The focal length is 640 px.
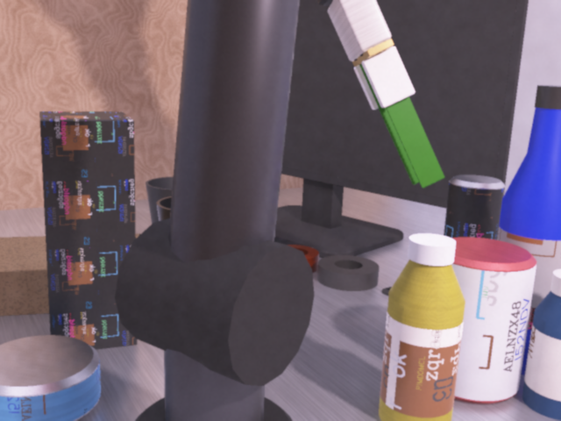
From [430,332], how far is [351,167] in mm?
457

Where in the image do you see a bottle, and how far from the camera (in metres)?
(422, 334), 0.413 metres

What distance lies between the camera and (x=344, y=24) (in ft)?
1.763

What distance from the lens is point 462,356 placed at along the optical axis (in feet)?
1.532

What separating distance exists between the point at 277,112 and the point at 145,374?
27.0cm

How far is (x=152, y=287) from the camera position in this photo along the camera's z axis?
32.9 centimetres

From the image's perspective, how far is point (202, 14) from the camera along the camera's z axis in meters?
0.308

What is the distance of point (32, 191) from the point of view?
98.2cm

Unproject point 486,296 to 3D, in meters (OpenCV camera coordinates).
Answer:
(0.145, 0.060, 0.452)

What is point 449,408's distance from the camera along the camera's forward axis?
0.433 m

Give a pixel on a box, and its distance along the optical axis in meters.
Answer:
[88,220], 0.504 meters

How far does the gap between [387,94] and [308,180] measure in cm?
39.1

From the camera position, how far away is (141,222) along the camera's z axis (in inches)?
36.70

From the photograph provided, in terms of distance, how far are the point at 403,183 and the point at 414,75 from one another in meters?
0.132

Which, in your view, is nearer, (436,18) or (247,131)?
(247,131)

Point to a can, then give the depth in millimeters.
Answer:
(36, 380), 412 millimeters

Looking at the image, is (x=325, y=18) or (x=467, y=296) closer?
(x=467, y=296)

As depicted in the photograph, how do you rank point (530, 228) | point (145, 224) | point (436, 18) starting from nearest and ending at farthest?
point (530, 228), point (436, 18), point (145, 224)

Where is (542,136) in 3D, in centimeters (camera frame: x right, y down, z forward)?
(20.3, -5.7, 49.6)

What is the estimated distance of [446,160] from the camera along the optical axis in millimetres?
752
